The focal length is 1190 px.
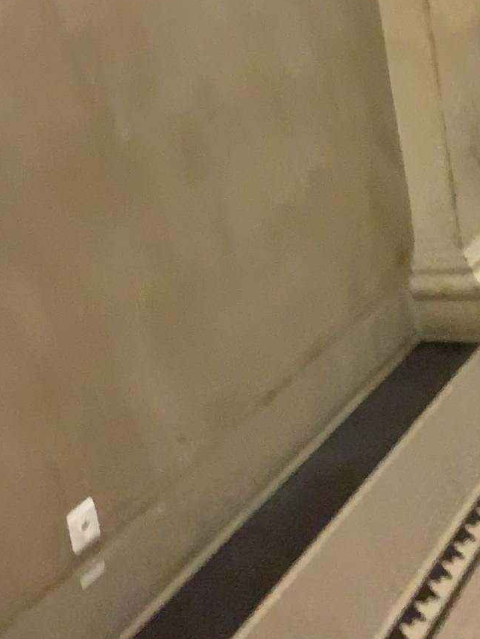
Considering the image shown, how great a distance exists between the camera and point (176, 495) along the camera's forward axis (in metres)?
2.90

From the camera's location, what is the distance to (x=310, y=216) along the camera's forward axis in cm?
344

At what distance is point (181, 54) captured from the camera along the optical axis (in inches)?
112

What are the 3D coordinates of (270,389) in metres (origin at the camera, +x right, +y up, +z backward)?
(0.09, -0.19, -3.27)

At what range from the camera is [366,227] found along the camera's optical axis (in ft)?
12.3

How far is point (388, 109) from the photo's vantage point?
3.82 meters

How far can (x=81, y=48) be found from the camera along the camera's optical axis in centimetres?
254

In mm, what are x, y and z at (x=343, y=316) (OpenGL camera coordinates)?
(318, 8, -3632)

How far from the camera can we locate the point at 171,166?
2.83 m

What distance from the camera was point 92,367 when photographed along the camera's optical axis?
2.60 metres

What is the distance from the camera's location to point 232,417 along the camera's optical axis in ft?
10.2
